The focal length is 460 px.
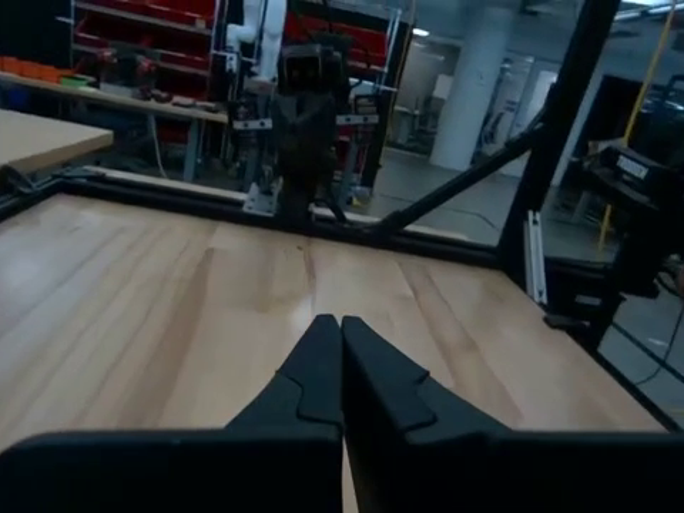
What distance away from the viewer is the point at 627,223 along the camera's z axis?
797 millimetres

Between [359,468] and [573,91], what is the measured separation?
73.6cm

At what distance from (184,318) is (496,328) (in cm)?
37.1

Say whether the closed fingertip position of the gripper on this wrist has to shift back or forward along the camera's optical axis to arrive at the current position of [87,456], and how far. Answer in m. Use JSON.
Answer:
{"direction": "back", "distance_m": 0.077}

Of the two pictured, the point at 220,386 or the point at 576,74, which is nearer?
the point at 220,386

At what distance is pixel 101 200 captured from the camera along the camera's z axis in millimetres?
697

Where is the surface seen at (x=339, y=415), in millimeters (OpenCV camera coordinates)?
(0, 22, 63)

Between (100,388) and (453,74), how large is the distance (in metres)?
5.432

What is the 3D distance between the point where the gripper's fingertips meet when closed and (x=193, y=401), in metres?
0.269

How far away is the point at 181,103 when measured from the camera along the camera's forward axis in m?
2.956

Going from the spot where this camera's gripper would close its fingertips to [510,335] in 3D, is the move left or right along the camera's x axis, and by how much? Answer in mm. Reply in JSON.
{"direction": "right", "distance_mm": 199}

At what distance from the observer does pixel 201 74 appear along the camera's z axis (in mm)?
4305

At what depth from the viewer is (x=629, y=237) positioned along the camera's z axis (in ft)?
2.621

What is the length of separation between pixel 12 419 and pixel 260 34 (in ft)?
8.798

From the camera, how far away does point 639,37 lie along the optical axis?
15.881 feet

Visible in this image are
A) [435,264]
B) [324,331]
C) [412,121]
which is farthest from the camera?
[412,121]

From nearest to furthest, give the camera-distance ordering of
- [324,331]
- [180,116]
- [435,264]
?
[324,331] < [435,264] < [180,116]

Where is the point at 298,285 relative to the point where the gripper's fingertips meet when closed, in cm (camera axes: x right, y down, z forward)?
(-5.7, 1.6, 45.8)

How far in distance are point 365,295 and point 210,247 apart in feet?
0.724

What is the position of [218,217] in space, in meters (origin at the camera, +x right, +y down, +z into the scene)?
(-0.198, -0.062, 0.725)

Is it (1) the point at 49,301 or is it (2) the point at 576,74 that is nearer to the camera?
(1) the point at 49,301

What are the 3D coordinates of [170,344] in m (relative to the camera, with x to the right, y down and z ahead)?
(-0.152, 0.077, 0.395)

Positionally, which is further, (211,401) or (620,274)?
(620,274)

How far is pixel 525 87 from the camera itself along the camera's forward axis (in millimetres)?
5203

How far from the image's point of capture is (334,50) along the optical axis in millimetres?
573

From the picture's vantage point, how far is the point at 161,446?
0.034 metres

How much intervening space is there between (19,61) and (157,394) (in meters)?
3.415
